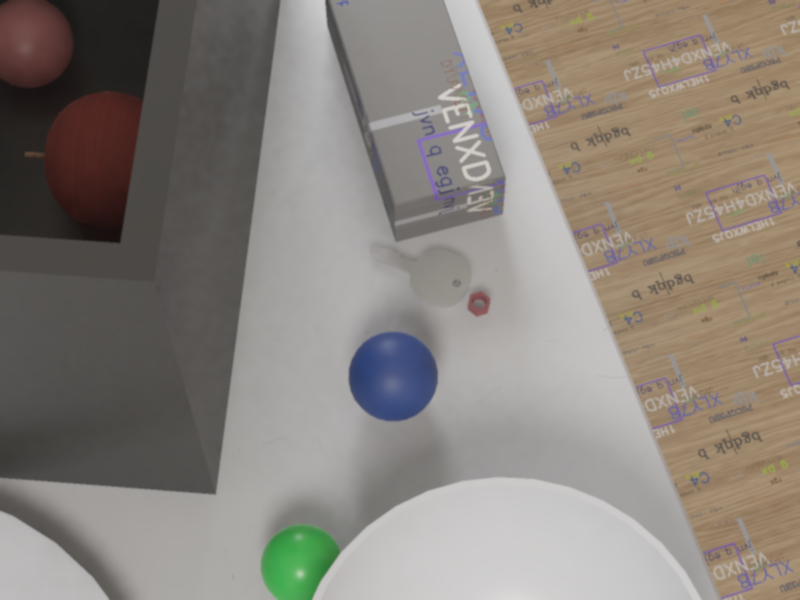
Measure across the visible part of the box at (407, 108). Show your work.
Actual size ≈ 5.6 cm
Opposite edges: (359, 124), (474, 88)
Size in pixels = √((474 − 359)² + (124 − 88)²) = 121 px
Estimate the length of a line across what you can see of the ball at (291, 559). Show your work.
Actual size ≈ 2.8 cm
Opposite edges: (267, 544), (322, 578)
Size in pixels = √((322 − 267)² + (578 − 544)²) = 65 px
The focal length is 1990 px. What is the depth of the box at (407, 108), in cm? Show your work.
Distance from the camera = focal length × actual size / size in pixels = 1990 × 5.6 / 121 = 92.1 cm
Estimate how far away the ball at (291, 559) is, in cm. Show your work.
Distance from the camera = focal length × actual size / size in pixels = 1990 × 2.8 / 65 = 85.7 cm
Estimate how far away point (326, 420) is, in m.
0.89
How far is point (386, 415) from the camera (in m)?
0.87
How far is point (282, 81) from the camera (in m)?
0.96
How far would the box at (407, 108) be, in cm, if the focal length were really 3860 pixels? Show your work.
Distance from the camera = focal length × actual size / size in pixels = 3860 × 5.6 / 121 = 178.6 cm
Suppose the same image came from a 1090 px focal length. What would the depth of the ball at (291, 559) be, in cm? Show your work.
Distance from the camera = focal length × actual size / size in pixels = 1090 × 2.8 / 65 = 47.0 cm
